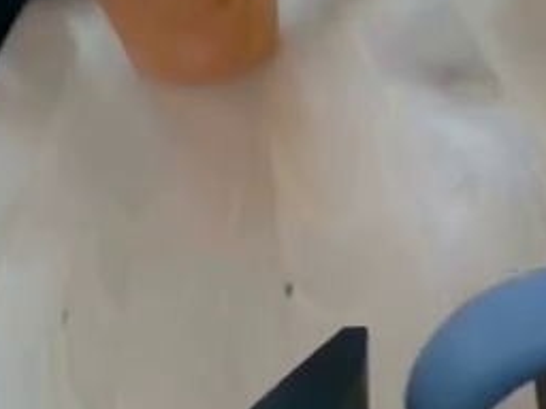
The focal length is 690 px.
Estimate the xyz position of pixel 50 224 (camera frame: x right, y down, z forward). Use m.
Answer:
(-0.078, 0.008, 0.262)

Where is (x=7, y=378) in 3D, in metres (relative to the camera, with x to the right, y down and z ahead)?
(-0.074, 0.050, 0.208)

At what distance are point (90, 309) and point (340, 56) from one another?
158 mm

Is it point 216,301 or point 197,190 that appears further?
point 197,190

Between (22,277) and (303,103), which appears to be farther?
(303,103)

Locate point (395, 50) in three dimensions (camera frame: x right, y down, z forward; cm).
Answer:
(5.5, -6.8, 30.7)

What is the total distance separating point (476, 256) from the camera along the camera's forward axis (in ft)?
0.651

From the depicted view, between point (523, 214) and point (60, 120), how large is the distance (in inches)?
8.17

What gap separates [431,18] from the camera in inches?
12.71

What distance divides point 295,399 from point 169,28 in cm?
24.1

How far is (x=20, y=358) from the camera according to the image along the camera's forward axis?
21.2 centimetres

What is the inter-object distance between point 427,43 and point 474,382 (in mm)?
251

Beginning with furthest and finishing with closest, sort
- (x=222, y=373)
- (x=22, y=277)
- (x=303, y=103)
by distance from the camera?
(x=303, y=103) → (x=22, y=277) → (x=222, y=373)

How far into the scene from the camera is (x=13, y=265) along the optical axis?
249mm

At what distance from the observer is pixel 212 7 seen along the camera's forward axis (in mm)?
289

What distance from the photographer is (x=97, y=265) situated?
23.8 centimetres

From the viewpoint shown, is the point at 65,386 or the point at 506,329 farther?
the point at 65,386

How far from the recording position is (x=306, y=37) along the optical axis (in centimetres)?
33.4

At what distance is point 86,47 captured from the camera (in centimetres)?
37.7

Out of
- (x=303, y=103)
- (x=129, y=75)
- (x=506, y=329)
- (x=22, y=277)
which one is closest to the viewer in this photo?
(x=506, y=329)

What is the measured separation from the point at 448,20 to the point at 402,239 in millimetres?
149

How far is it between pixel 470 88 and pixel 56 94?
0.624 feet

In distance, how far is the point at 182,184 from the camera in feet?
0.864
